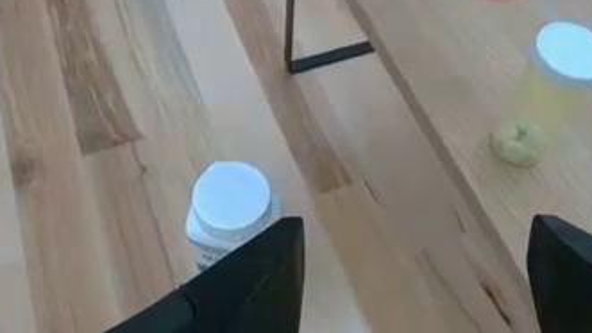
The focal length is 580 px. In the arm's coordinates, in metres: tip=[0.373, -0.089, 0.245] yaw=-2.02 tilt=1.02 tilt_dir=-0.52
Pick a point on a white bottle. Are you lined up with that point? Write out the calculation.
White bottle: at (226, 215)
Spot straight below the gripper: below the image
Offset right in the image ≈ -0.067 m
Offset up in the image ≈ 0.098 m
Image right, in the arm's axes = (cos(yaw), sin(yaw)) = (cos(-2.02), sin(-2.02)) = (-0.434, -0.901)
Image up, in the arm's axes = (-sin(yaw), cos(yaw)) = (0.901, -0.434)
Move = offset right × image right + offset up × image up = -0.067 × (-0.434, -0.901) + 0.098 × (0.901, -0.434) = (0.117, 0.018) m
Target = tip + move = (0.373, -0.089) + (0.117, 0.018) = (0.490, -0.071) m
Distance to move = √(0.117² + 0.018²) = 0.118 m
Lined up (within 0.02 m)? 0.118 ≥ 0.02, so no
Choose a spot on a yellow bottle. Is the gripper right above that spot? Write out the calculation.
Yellow bottle: at (560, 81)
Spot straight below the gripper: below the image
Offset right in the image ≈ 0.060 m
Offset up in the image ≈ 0.091 m
Image right, in the arm's axes = (cos(yaw), sin(yaw)) = (cos(-2.02), sin(-2.02)) = (-0.434, -0.901)
Image up, in the arm's axes = (-sin(yaw), cos(yaw)) = (0.901, -0.434)
Move = offset right × image right + offset up × image up = 0.060 × (-0.434, -0.901) + 0.091 × (0.901, -0.434) = (0.056, -0.094) m
Target = tip + move = (0.373, -0.089) + (0.056, -0.094) = (0.429, -0.183) m
Distance to move = √(0.056² + (-0.094)²) = 0.109 m
Lined up (within 0.02 m)? 0.109 ≥ 0.02, so no
